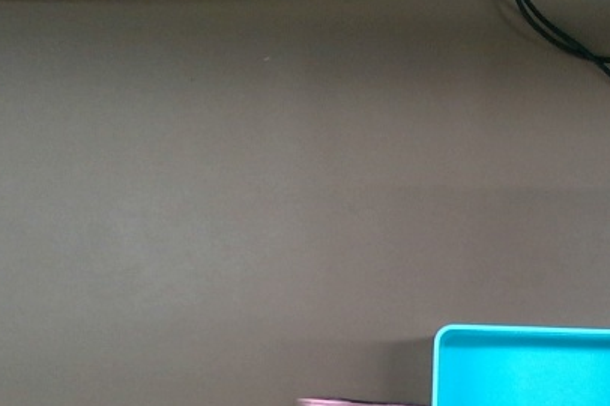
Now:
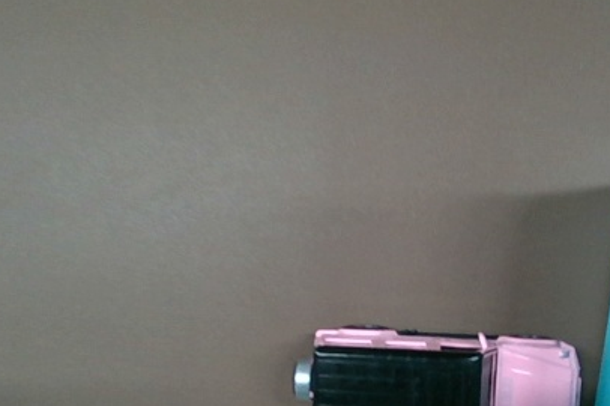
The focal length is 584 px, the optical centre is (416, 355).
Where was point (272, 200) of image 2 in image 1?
[289, 334]
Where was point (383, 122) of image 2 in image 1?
[345, 298]
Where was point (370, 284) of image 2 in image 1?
[336, 377]
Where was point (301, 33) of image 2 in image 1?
[305, 255]
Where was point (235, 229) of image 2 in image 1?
[270, 348]
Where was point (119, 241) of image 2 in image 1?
[211, 352]
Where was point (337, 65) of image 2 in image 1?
[323, 270]
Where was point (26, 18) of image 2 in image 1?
[172, 245]
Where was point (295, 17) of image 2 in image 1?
[303, 247]
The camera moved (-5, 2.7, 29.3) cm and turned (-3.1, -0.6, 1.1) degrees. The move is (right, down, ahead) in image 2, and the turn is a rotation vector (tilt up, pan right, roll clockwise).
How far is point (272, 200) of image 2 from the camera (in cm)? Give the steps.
Match in image 1: (289, 334)
Lens distortion: small
Without the rotation = (289, 334) rotated by (3.1, 0.6, -1.1) degrees = (294, 305)
Disparity in y = 305 - 200 = 105 px
Pixels from centre = 305 - 355 = -50 px
Depth = (focal length * move down - pixels from centre * move ahead) / disparity = (584 * 2.7 - (-50) * 29.3) / 105 = (1576.8 - (-1465)) / 105 = 3041.8 / 105 = 29.0 cm
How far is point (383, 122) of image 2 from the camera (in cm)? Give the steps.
Match in image 1: (345, 298)
Lens distortion: small
Without the rotation = (345, 298) rotated by (3.1, 0.6, -1.1) degrees = (349, 267)
Disparity in y = 267 - 122 = 145 px
Pixels from centre = 267 - 355 = -88 px
Depth = (focal length * move down - pixels from centre * move ahead) / disparity = (584 * 2.7 - (-88) * 29.3) / 145 = (1576.8 - (-2578.4)) / 145 = 4155.2 / 145 = 28.7 cm
